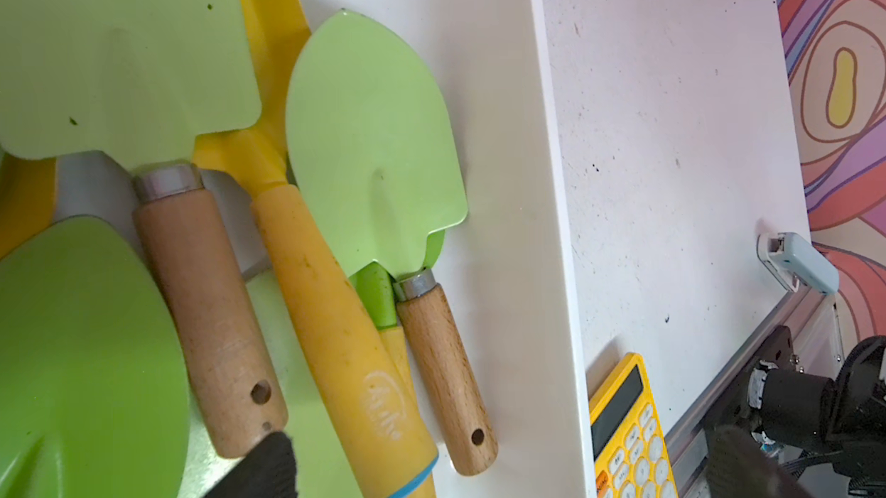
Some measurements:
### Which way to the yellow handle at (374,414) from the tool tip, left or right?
left

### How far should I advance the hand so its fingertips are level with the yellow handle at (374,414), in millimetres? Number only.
37

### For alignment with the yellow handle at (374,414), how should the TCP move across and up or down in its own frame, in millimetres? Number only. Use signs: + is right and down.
[-38, 32]

